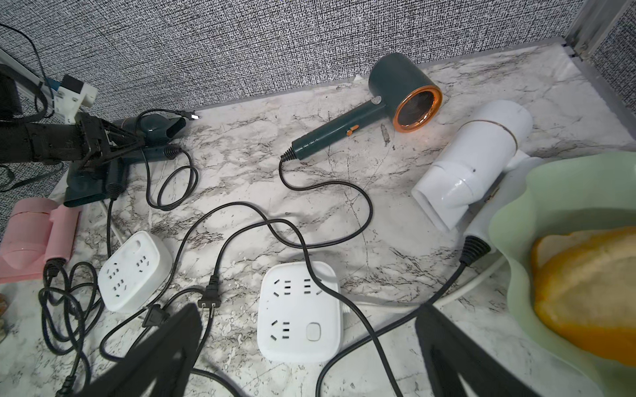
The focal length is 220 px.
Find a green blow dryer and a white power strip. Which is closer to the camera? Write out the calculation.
Green blow dryer: pixel (396, 85), depth: about 33.7 cm
White power strip: pixel (295, 330), depth: about 24.8 cm
Compare the depths: 24.8 < 33.7
Answer: white power strip
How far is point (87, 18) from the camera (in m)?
0.470
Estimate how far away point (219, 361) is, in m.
0.282
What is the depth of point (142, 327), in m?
0.312
